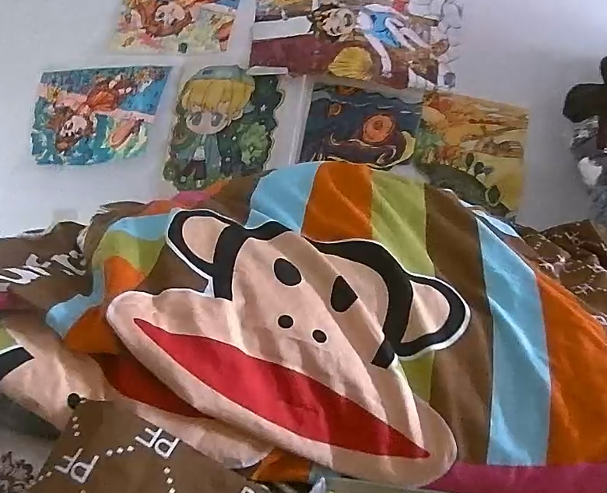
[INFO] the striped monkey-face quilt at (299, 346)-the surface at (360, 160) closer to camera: The striped monkey-face quilt at (299, 346)
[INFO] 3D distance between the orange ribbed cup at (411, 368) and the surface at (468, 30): Not in the image
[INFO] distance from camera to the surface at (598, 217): 111 cm
